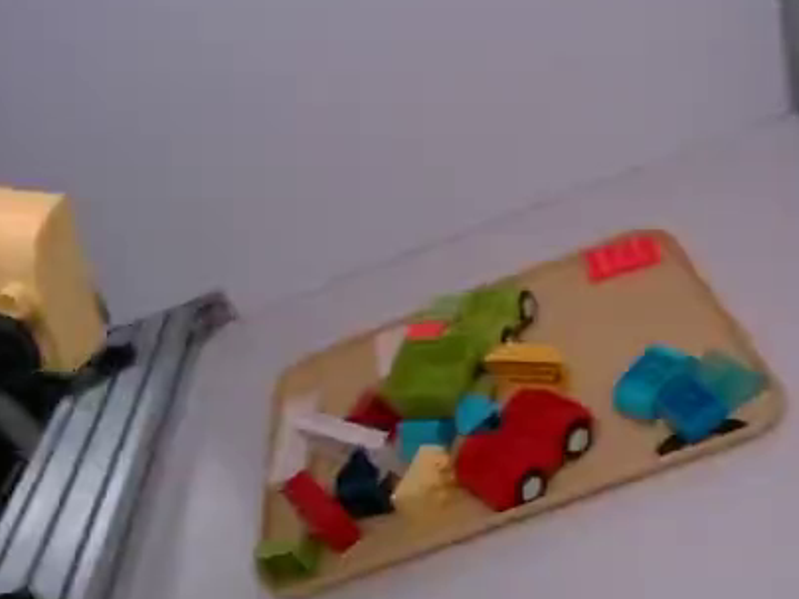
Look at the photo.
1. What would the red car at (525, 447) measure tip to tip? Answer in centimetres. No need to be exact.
9 cm
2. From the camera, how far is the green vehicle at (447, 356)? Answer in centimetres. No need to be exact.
61 cm
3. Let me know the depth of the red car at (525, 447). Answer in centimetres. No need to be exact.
52 cm
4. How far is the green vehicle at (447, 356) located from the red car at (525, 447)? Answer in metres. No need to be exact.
0.12 m
